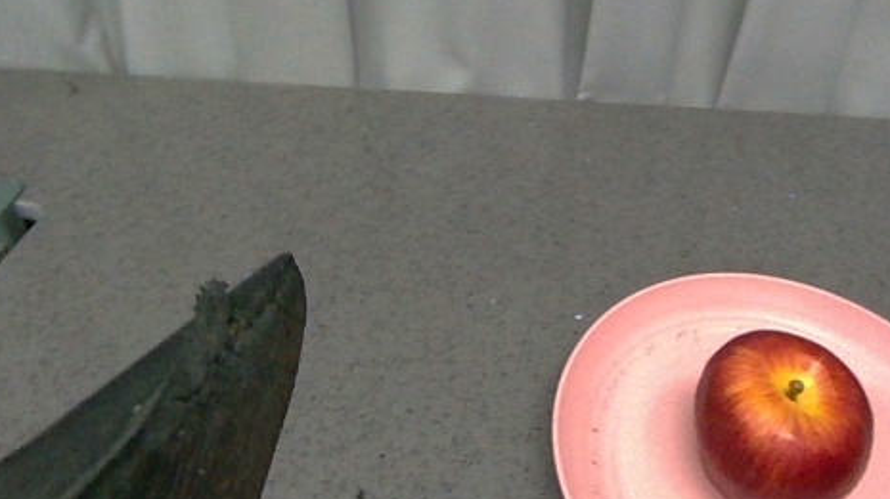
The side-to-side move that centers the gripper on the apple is 9.7 cm to the right.
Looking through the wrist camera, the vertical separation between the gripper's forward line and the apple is 20.5 cm down.
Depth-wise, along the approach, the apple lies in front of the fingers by 15.3 cm.
